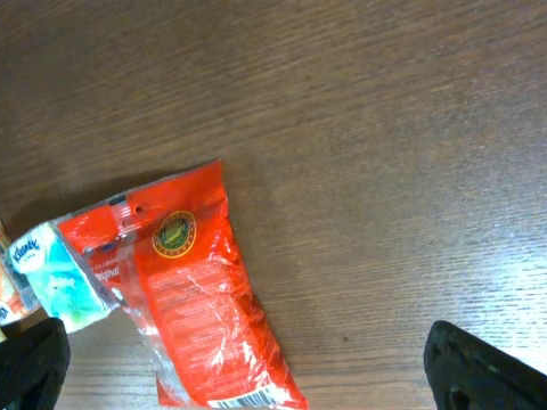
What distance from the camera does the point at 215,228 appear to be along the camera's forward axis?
0.674ft

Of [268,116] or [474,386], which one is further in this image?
[268,116]

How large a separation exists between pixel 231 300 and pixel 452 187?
5.20 inches

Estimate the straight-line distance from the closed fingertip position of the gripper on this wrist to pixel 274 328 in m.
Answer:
0.155

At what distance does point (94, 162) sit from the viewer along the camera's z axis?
23.7 cm

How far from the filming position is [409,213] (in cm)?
20.5

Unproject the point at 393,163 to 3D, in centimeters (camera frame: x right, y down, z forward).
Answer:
(6.3, -2.2, 20.0)

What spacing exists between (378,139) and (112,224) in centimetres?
16.5

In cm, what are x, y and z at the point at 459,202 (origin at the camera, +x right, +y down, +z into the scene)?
(9.6, -0.2, 19.8)

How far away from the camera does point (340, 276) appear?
223mm

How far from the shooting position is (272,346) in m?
0.232

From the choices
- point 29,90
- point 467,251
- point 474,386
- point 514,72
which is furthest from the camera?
point 29,90

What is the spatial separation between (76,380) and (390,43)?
33.9cm

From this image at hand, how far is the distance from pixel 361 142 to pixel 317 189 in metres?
0.035

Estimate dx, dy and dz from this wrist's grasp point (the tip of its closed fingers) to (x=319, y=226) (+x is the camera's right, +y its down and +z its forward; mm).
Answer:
(34, -22, 122)

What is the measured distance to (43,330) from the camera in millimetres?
81

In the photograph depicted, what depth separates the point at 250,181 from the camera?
8.60 inches

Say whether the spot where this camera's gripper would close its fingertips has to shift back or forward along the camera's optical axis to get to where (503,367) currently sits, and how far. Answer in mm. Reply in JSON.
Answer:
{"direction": "back", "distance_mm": 22}

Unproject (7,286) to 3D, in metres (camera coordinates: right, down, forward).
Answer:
(-0.191, 0.059, 0.250)

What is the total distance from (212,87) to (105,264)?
4.94 inches

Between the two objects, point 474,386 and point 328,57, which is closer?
point 474,386

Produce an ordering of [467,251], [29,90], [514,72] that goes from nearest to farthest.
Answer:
[514,72] → [467,251] → [29,90]

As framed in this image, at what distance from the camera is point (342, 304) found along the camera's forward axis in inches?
8.98

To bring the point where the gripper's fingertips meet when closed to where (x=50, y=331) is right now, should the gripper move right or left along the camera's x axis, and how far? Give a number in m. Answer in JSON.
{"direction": "left", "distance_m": 0.045}

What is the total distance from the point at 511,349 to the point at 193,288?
0.180 m

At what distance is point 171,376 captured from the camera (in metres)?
0.222

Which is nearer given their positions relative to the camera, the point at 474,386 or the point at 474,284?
the point at 474,386
